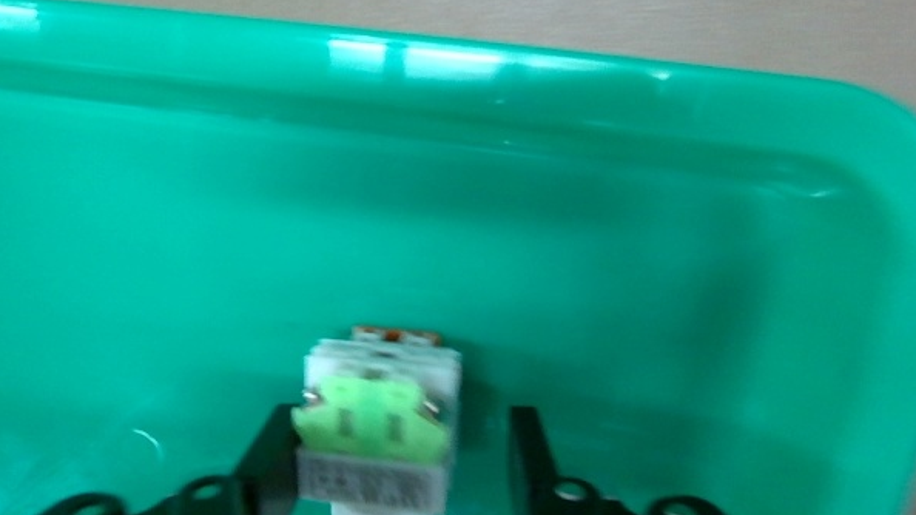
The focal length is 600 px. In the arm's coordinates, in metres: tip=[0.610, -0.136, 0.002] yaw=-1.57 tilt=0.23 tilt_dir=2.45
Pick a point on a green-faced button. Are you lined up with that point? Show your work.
Green-faced button: at (375, 427)
Where the gripper would land: (405, 436)
Offset right in the picture ≈ -0.002 m
Offset up in the picture ≈ 0.018 m
Picture right, in the arm's axes = (cos(yaw), sin(yaw)) = (cos(-1.57), sin(-1.57)) = (0.001, -1.000)
Picture up, in the arm's axes = (-sin(yaw), cos(yaw)) = (1.000, 0.001)
Move = offset right · picture right + offset up · picture up = -0.002 · (0.001, -1.000) + 0.018 · (1.000, 0.001) = (0.018, 0.002) m
Goal = tip + move = (0.610, -0.136) + (0.018, 0.002) = (0.628, -0.134) m
Distance to move = √(0.018² + 0.002²) = 0.018 m
Lined up (within 0.02 m)? 0.018 < 0.02, so yes
